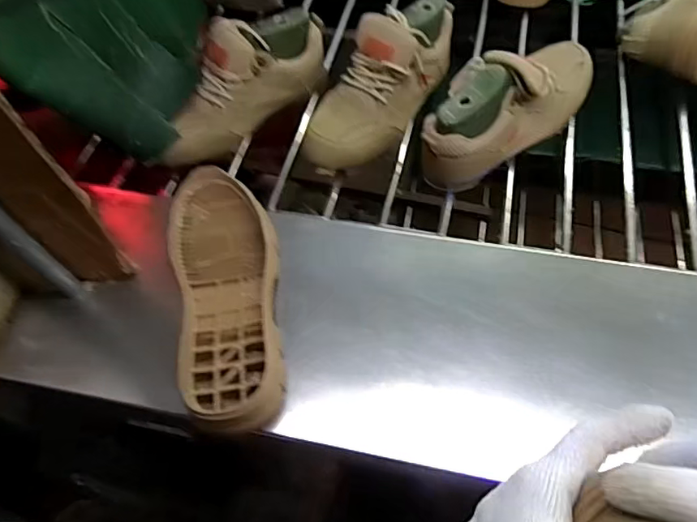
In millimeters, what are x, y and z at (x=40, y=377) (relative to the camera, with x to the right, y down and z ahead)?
(-308, 117, 524)

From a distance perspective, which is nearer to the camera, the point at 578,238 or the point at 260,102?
the point at 260,102

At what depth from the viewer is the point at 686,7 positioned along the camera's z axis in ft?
2.096

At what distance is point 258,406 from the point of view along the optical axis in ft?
1.450

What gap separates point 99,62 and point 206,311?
0.307 m

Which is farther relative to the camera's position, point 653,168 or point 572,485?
point 653,168

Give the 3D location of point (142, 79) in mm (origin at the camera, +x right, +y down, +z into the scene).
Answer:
(-248, -218, 627)

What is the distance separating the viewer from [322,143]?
61.1cm

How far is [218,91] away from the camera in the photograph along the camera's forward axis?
2.094 feet

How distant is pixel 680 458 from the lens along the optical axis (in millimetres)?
282

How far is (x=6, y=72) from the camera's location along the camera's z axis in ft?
1.614

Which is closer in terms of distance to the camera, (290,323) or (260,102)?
(290,323)

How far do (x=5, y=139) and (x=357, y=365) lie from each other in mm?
341

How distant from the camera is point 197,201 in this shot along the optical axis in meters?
0.584

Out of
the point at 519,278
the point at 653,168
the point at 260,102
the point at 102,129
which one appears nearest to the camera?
the point at 519,278

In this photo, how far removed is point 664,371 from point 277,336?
358 millimetres

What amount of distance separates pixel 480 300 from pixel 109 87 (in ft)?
1.536

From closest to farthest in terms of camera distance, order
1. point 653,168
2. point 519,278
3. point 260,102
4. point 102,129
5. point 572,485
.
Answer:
point 572,485, point 519,278, point 102,129, point 260,102, point 653,168

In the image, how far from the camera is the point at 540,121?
2.005 feet

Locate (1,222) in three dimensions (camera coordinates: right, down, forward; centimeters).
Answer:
(-30.2, -3.4, 45.8)

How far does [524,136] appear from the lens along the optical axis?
612 mm

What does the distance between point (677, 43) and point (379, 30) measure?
38.1cm

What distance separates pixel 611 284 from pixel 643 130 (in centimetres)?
58.2
